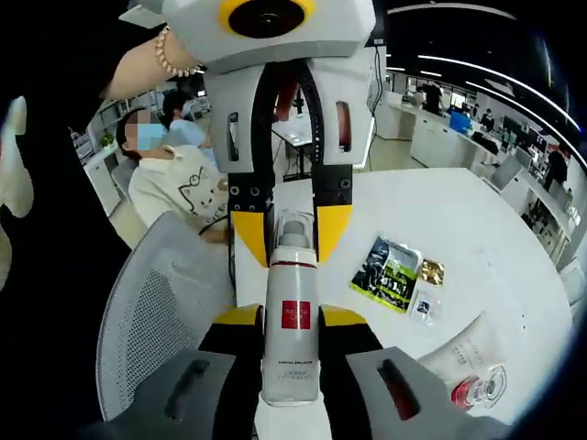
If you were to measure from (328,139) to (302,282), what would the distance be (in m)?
0.079

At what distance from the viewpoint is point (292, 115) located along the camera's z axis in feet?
2.524

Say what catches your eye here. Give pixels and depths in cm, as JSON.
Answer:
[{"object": "seated person", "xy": [179, 179], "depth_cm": 60.7}, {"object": "bottle", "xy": [293, 316], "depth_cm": 9.2}, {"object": "chair", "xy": [151, 320], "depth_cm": 17.7}]

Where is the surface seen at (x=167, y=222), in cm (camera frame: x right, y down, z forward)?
(-18.3, 0.2, 24.7)

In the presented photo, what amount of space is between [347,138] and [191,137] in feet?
3.514

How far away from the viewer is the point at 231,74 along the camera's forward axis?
77mm

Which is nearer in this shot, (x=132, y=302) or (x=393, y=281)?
(x=132, y=302)

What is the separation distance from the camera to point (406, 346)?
0.216m

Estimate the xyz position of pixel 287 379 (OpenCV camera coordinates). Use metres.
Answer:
(-0.001, 0.075, 0.069)

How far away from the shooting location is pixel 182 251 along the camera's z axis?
0.872ft

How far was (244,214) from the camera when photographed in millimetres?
111

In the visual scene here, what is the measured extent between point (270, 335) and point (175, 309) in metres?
0.210

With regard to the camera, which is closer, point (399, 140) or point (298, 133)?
point (298, 133)

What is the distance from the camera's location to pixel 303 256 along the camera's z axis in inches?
4.66

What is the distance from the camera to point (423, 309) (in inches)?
10.15

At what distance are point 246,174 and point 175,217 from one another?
0.223 metres

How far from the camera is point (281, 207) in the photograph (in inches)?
19.63

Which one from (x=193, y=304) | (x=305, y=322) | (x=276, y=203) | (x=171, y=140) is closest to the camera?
(x=305, y=322)
